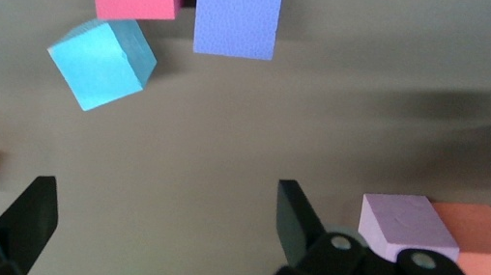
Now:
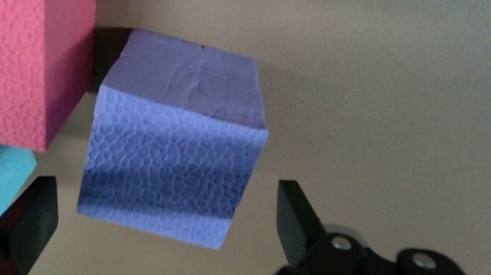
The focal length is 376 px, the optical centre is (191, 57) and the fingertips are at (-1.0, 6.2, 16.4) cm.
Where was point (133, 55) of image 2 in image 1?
out of view
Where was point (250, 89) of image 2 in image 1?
out of view
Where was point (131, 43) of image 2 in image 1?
out of view
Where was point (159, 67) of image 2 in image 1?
out of view
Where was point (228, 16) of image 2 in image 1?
out of view
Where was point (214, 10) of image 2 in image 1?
out of view
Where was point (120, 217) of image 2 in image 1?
[216, 49]
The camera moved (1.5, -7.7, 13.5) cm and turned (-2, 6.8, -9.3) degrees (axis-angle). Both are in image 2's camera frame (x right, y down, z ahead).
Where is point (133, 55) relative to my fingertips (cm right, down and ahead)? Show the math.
Same point in image 1: out of view, so can't triangulate
Depth ≈ 15.2 cm
Right of the camera = (x − centre x) × depth / focal length = (133 − 191) × 15.2 / 376 = -2.3 cm
Down from the camera = (y − centre y) × depth / focal length = (55 − 57) × 15.2 / 376 = -0.1 cm
From the fingertips = (right, down, depth) − fingertips = (-2.3, -0.1, 15.2) − (-1.0, 6.2, 16.4) = (-1.3, -6.3, -1.2) cm
Between the fingers? no
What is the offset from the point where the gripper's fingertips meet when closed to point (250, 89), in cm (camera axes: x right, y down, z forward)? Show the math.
Same point in image 1: out of view, so can't triangulate
Depth ≈ 15.3 cm
Right of the camera = (x − centre x) × depth / focal length = (250 − 191) × 15.3 / 376 = 2.4 cm
Down from the camera = (y − centre y) × depth / focal length = (89 − 57) × 15.3 / 376 = 1.3 cm
From the fingertips = (right, down, depth) − fingertips = (2.4, 1.3, 15.3) − (-1.0, 6.2, 16.4) = (3.4, -4.9, -1.1) cm
Between the fingers? no
